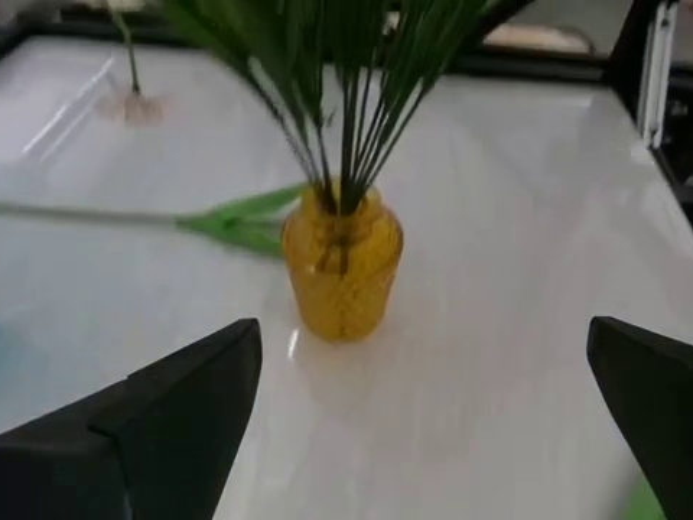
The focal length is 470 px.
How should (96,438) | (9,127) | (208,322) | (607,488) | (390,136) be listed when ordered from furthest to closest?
(9,127) → (208,322) → (607,488) → (390,136) → (96,438)

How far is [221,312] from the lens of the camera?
337mm

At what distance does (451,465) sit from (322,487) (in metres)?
0.074

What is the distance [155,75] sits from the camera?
0.562 m

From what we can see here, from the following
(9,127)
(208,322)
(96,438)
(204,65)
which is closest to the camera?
(96,438)

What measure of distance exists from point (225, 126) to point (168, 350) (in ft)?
0.878

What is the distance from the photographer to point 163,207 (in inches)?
16.18

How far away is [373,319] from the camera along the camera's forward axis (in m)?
0.316

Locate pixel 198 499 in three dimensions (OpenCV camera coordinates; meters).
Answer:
(-0.025, 0.041, 0.081)

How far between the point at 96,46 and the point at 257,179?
33.7cm

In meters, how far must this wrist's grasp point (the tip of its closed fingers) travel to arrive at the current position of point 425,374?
0.207

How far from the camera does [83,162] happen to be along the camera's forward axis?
0.450 m

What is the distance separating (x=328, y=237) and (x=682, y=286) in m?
0.300

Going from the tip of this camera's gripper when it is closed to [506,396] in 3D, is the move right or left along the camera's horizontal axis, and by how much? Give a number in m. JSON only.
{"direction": "right", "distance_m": 0.085}

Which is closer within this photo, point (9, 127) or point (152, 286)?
point (152, 286)

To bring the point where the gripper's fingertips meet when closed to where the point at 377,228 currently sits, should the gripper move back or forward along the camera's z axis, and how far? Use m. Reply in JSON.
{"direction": "forward", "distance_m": 0.165}

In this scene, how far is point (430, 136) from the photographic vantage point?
1.626 feet

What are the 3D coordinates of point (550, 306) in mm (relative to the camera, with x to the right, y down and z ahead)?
(155, 36, 344)

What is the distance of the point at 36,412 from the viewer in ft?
0.941

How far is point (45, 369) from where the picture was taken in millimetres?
306

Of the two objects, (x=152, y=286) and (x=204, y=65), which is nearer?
(x=152, y=286)

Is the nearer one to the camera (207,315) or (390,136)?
(390,136)

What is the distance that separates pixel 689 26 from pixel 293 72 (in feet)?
11.755

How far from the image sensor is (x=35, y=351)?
12.36 inches

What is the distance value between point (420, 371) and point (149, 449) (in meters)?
0.256

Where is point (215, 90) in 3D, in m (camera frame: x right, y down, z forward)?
(-0.147, -0.193, 0.545)

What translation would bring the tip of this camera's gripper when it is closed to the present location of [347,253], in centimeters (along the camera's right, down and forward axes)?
(-1.7, -2.4, 16.1)
